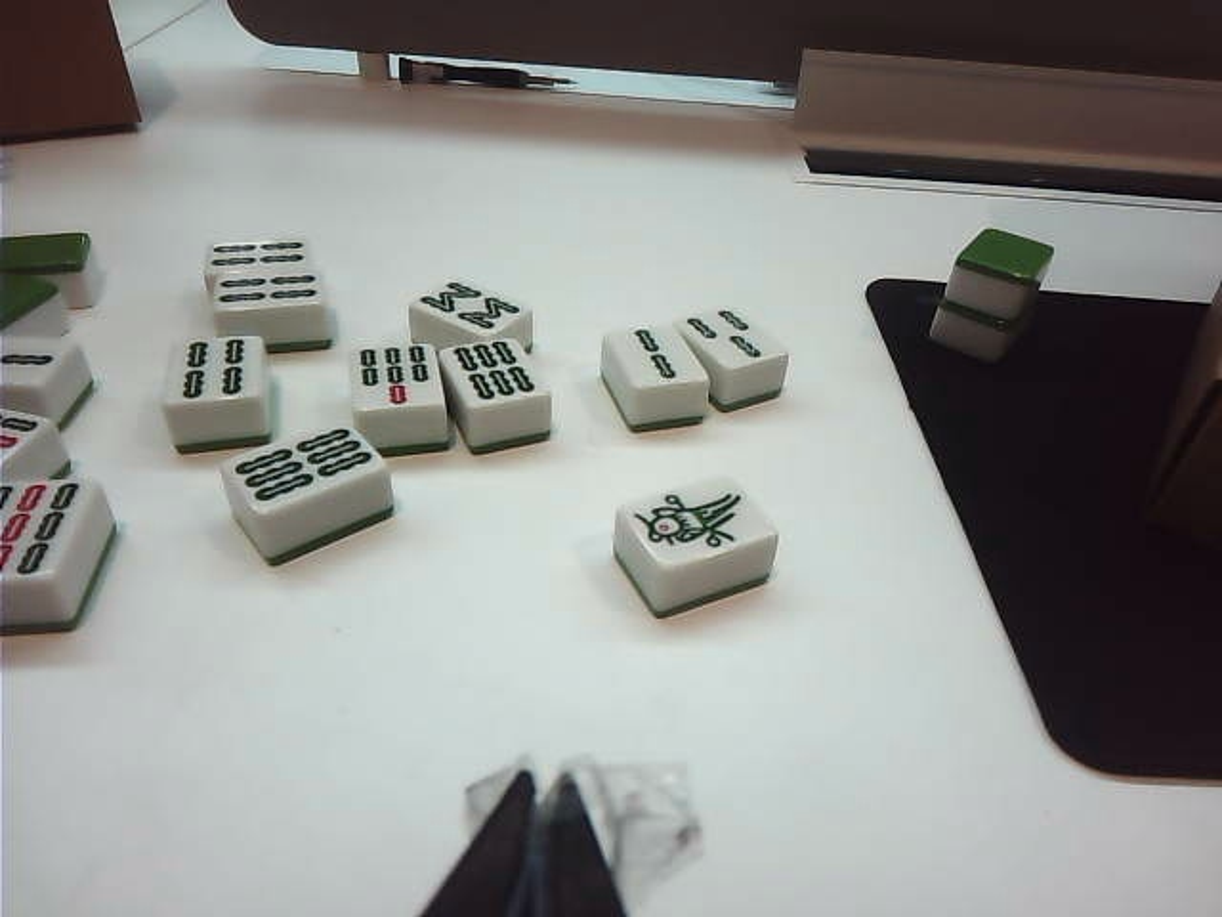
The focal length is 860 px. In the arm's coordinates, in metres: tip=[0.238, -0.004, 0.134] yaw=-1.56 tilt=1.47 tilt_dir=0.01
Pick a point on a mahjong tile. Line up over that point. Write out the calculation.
Mahjong tile: pixel (302, 491)
Going straight down, the gripper lands: below the picture
Error right in the picture ≈ -0.090 m
Error up in the picture ≈ 0.158 m
Picture right, in the arm's axes = (cos(yaw), sin(yaw)) = (cos(-1.56), sin(-1.56)) = (0.011, -1.000)
Picture up, in the arm's axes = (-sin(yaw), cos(yaw)) = (1.000, 0.011)
Move = error right × picture right + error up × picture up = -0.090 × (0.011, -1.000) + 0.158 × (1.000, 0.011) = (0.157, 0.092) m
New position = tip + move = (0.238, -0.004) + (0.157, 0.092) = (0.395, 0.088) m
Length of the move = √(0.157² + 0.092²) = 0.182 m
Lined up before moving (within 0.02 m)? 0.182 ≥ 0.02, so no
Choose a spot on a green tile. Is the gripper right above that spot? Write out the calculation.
Green tile: pixel (1007, 256)
Going straight down, the gripper lands: below the picture
Error right in the picture ≈ 0.175 m
Error up in the picture ≈ 0.311 m
Picture right, in the arm's axes = (cos(yaw), sin(yaw)) = (cos(-1.56), sin(-1.56)) = (0.011, -1.000)
Picture up, in the arm's axes = (-sin(yaw), cos(yaw)) = (1.000, 0.011)
Move = error right × picture right + error up × picture up = 0.175 × (0.011, -1.000) + 0.311 × (1.000, 0.011) = (0.313, -0.172) m
New position = tip + move = (0.238, -0.004) + (0.313, -0.172) = (0.551, -0.176) m
Length of the move = √(0.313² + (-0.172)²) = 0.357 m
Lined up (within 0.02 m)? 0.357 ≥ 0.02, so no
